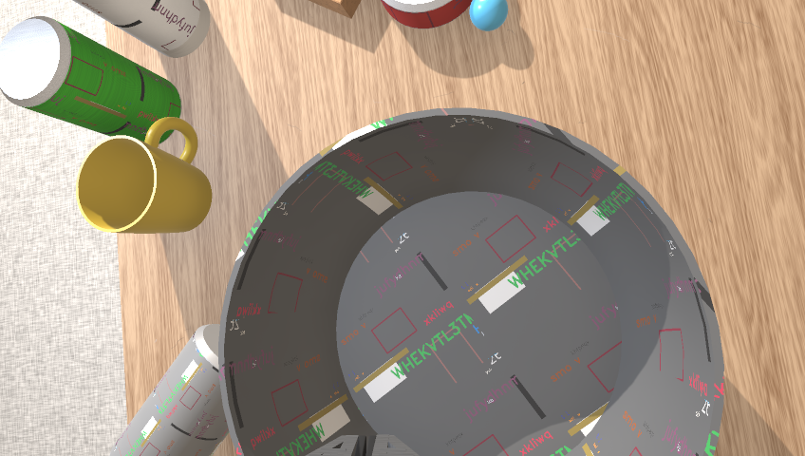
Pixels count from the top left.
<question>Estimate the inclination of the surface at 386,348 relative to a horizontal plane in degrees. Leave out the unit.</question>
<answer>0</answer>
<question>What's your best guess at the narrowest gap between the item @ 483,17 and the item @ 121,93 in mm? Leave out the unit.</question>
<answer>266</answer>
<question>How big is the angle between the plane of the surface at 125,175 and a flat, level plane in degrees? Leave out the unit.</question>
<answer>85</answer>
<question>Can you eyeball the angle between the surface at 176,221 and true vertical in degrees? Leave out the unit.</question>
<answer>6</answer>
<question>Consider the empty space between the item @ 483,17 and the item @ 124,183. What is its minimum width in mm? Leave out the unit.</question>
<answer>240</answer>
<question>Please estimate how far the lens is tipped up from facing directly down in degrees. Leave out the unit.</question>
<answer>16</answer>
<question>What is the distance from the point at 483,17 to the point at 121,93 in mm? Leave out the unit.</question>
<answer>283</answer>
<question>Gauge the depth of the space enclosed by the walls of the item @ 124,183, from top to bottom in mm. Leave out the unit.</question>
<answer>72</answer>
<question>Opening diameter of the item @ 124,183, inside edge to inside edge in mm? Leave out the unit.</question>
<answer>70</answer>
